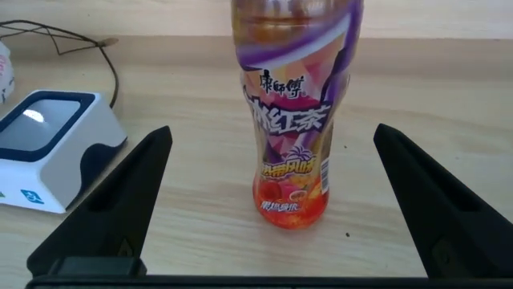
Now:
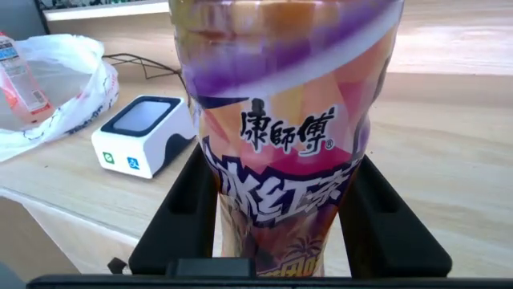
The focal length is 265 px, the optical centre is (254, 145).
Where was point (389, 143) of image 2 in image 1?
[363, 132]
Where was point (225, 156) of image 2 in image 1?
on the gripper
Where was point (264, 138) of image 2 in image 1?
moved
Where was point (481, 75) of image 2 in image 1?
[447, 41]
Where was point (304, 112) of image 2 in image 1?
moved
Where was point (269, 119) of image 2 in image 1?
moved
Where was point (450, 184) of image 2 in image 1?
hidden
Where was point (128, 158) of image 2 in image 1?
[23, 191]
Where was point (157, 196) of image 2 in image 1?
hidden
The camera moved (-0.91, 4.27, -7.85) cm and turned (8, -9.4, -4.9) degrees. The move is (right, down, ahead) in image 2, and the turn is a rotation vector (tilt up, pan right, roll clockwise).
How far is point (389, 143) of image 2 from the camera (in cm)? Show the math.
In image 1: (363, 132)
Lens distortion: small
Without the rotation = (363, 132) rotated by (-8, 9.4, 4.9) degrees = (418, 182)
Shift in y = 182 − 143 = 39 px
Pixels from centre = 182 − 145 = 37 px
Depth = (focal length × move down − pixels from centre × move ahead) ÷ shift = (265 × 4.27 − 37 × (-7.85)) ÷ 39 = (1131.55 − (-290.45)) ÷ 39 = 1422 ÷ 39 = 36.5 cm
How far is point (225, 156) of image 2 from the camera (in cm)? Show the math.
In image 1: it moves with the camera, so can't triangulate
Depth by eye ≈ 8.0 cm
